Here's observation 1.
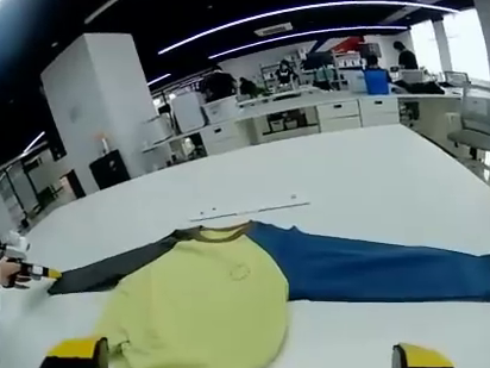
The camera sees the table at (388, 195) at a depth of 0.5 m.
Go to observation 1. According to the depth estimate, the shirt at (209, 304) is 0.3 m from the camera.
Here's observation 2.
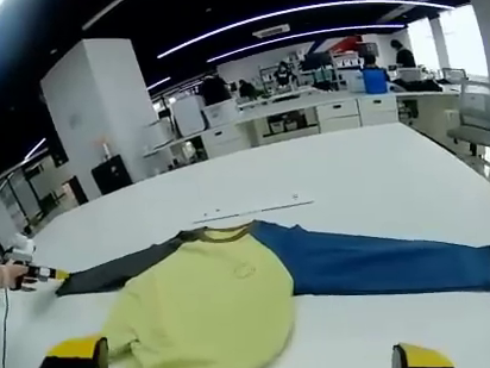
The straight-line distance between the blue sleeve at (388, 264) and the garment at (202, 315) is 0.3 m.
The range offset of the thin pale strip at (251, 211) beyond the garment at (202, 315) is 0.3 m.
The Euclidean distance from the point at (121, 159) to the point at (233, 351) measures 2.8 m.
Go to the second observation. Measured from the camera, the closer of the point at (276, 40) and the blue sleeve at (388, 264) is the blue sleeve at (388, 264).
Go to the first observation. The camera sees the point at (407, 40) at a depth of 4.9 m.
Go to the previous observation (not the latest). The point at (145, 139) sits 2.7 m from the camera.
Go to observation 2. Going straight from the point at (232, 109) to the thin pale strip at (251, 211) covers 2.1 m.
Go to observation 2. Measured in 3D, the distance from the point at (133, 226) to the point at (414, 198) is 0.8 m.
